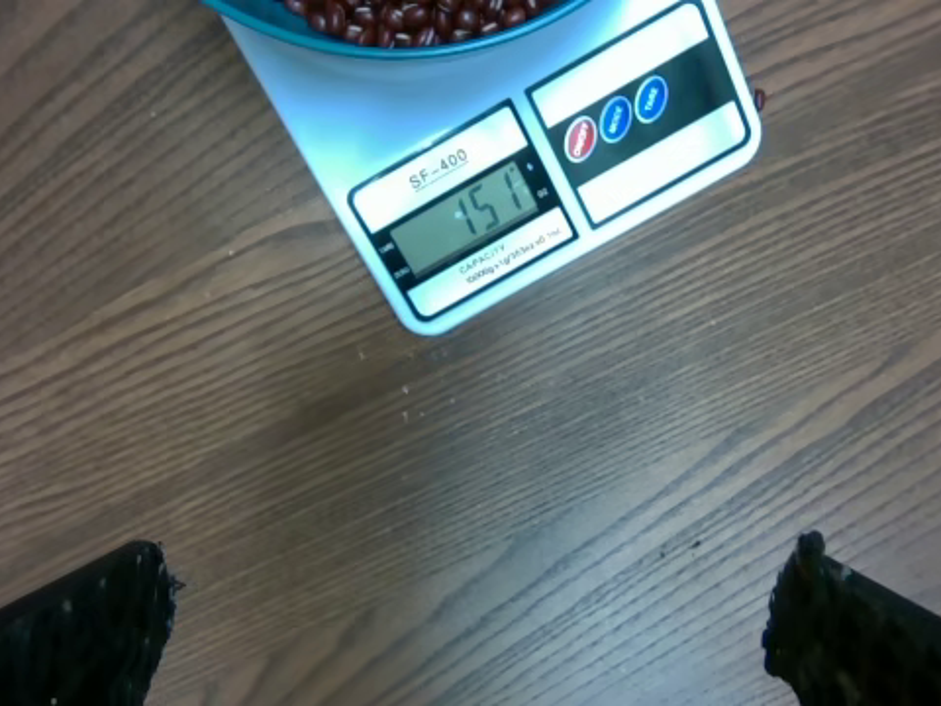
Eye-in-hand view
The scale near <538, 177> lies to the gripper's right.
In this camera frame, the fingers aim at the scale near <538, 177> once they move up.
The camera sees the scale near <538, 177> at a depth of 232 millimeters.
